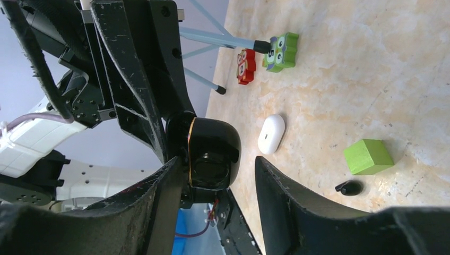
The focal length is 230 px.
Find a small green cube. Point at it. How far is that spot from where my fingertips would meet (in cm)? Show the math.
Where the fingertips would meet: at (218, 160), depth: about 14.9 cm
Small green cube: at (368, 158), depth: about 19.5 cm
Ahead = object depth - fingertip depth = 19.5 - 14.9 = 4.6 cm
Right of the fingertips: about 12.6 cm
Down from the fingertips: about 0.4 cm
Straight-line distance = sqrt(ahead^2 + right^2 + down^2) = sqrt(4.6^2 + 12.6^2 + 0.4^2) = 13.4 cm
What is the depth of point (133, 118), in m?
0.197
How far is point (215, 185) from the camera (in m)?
0.147
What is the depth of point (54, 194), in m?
0.413
